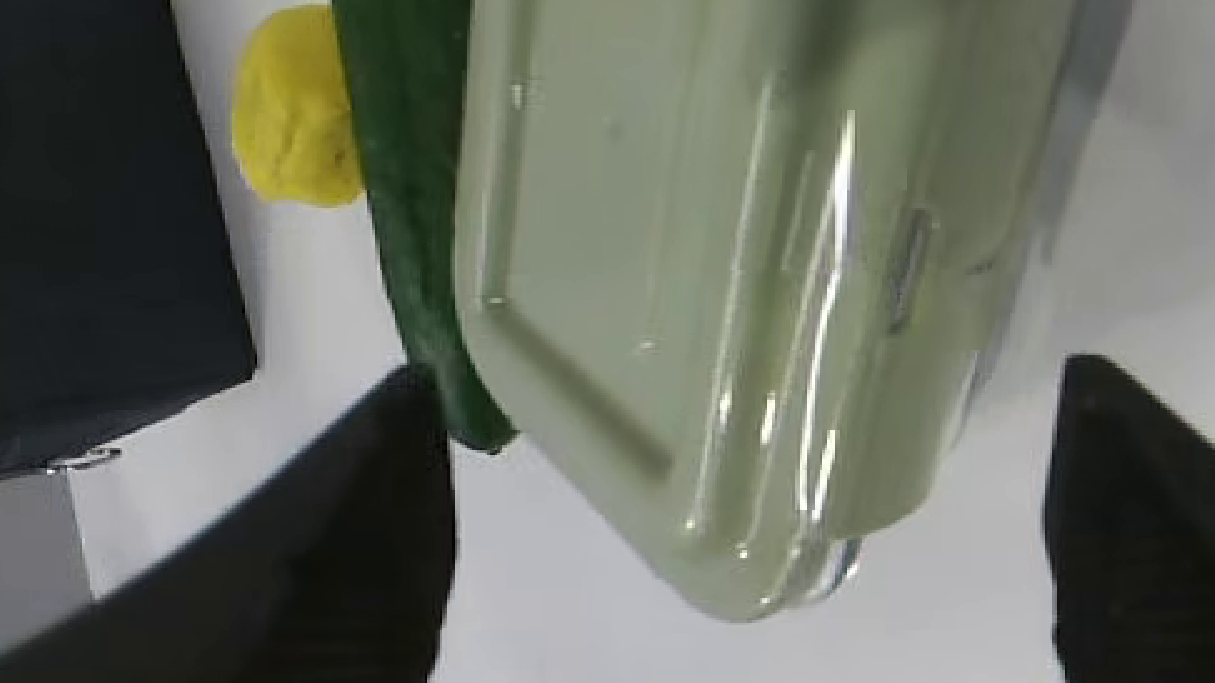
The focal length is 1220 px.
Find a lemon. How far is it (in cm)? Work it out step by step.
Pixel: (298, 116)
Edges: (273, 14), (304, 204)
Size in pixels = √((304 − 273)² + (204 − 14)²) = 193 px
Physical size ≈ 5.6 cm
Depth = focal length × physical size ÷ size in pixels = 1220 × 5.6 ÷ 193 = 35.4 cm
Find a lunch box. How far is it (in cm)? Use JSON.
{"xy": [751, 106], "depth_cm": 15.3}
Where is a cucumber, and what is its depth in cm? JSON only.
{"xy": [413, 31], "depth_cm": 27.7}
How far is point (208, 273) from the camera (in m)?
0.495
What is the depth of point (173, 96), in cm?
50.3
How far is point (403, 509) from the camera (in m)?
0.102
